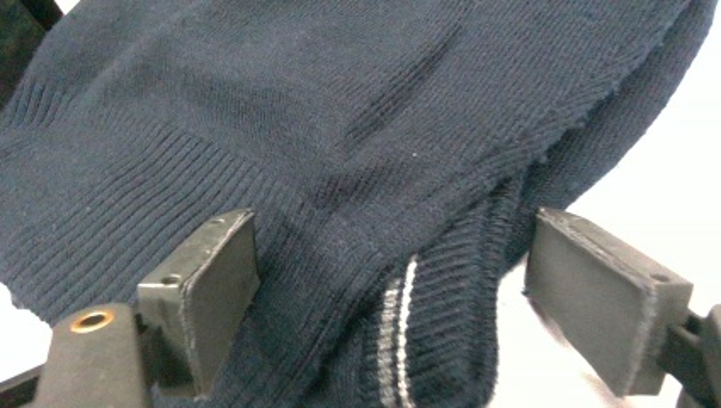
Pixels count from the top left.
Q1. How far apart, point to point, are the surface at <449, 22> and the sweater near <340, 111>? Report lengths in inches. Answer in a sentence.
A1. From the surface at <449, 22> to the sweater near <340, 111> it is 2.2 in.

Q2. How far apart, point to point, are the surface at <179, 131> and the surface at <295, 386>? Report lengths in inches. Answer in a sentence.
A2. From the surface at <179, 131> to the surface at <295, 386> it is 4.3 in.

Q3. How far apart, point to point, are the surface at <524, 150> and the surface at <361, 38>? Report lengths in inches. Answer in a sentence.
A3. From the surface at <524, 150> to the surface at <361, 38> it is 3.2 in.

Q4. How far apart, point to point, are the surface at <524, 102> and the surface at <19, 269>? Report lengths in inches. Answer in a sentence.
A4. From the surface at <524, 102> to the surface at <19, 269> it is 7.1 in.

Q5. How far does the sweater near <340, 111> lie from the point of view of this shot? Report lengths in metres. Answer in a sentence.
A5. From where the picture was taken, the sweater near <340, 111> is about 0.130 m away.

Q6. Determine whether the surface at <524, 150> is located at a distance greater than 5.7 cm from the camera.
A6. yes

